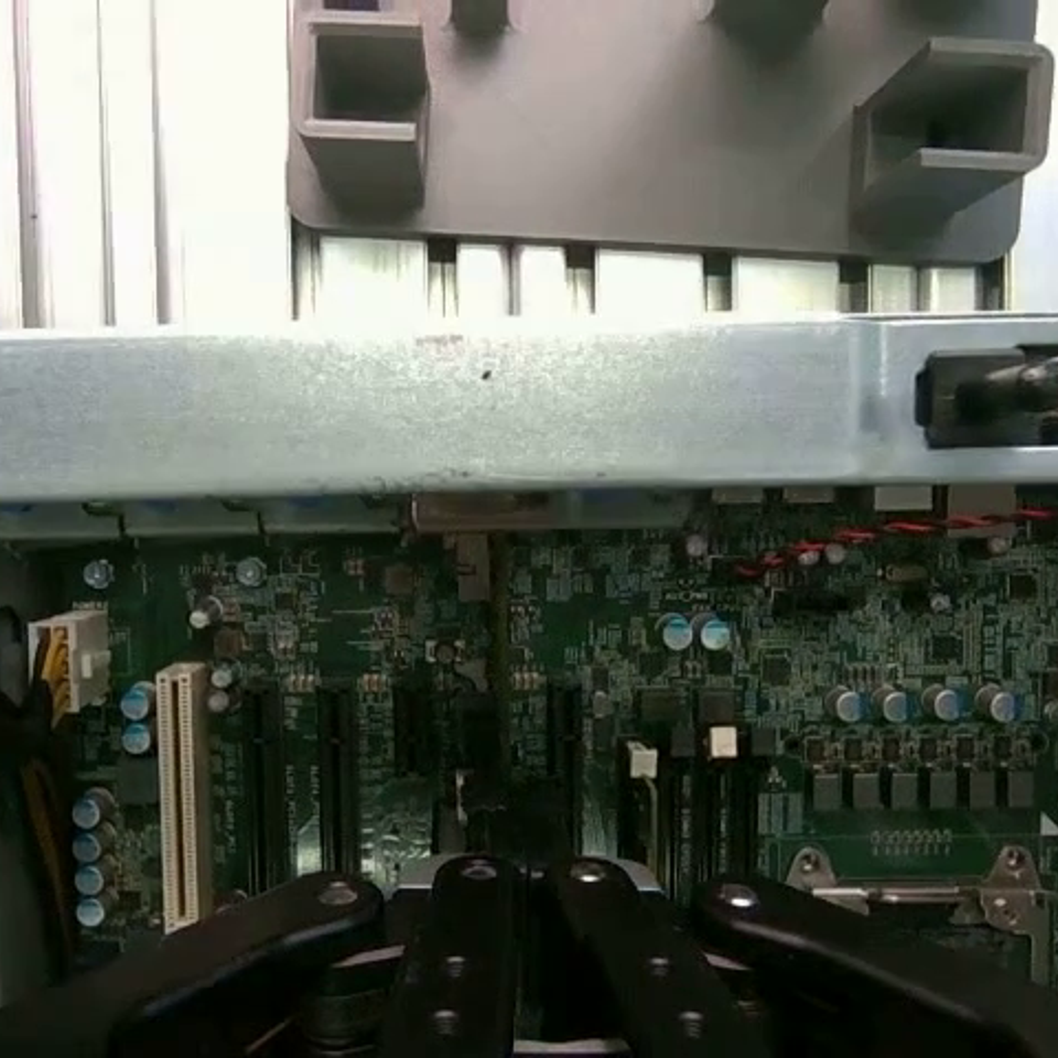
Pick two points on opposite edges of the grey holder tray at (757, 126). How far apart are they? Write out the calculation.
Physical span ≈ 17.9 cm
Edges: (294, 132), (1045, 132)
Apparent span = 1045 − 294 = 751 px
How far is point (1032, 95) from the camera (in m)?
0.204
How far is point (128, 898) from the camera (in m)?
0.237
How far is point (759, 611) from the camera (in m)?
0.233
